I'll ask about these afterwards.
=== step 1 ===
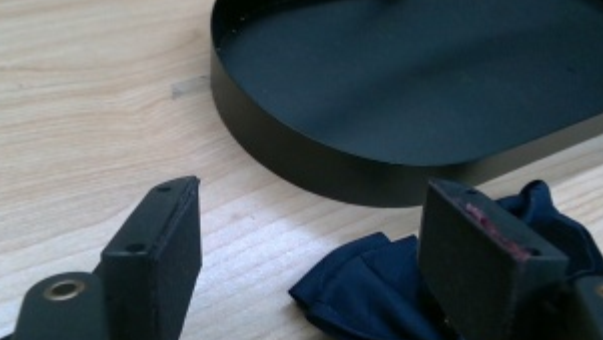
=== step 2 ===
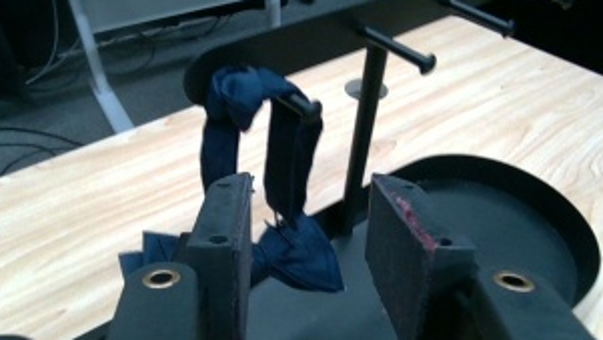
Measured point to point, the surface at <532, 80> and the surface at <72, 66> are 179.0 cm apart.
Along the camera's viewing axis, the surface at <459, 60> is 56.9 cm out.
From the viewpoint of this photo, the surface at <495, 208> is 37.8 cm away.
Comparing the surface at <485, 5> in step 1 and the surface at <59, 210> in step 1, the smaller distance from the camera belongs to the surface at <59, 210> in step 1.
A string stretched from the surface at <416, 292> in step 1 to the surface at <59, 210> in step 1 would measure 13.4 cm.
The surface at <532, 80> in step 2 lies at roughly 53.7 cm from the camera.
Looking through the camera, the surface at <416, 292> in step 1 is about 15.1 cm away.
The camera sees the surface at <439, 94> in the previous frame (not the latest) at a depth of 23.4 cm.
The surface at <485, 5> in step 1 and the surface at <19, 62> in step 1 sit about 27.9 cm from each other.
